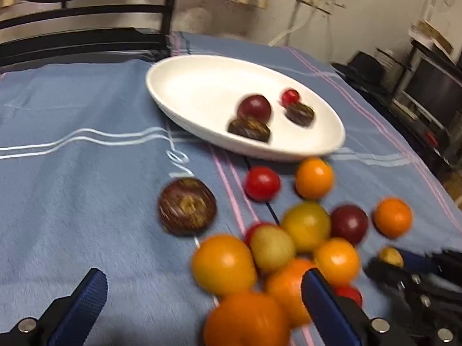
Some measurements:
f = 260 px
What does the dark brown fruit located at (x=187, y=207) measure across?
1.6 inches

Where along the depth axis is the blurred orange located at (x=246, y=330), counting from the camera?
4.2 inches

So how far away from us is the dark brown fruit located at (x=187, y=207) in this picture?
6.9 inches

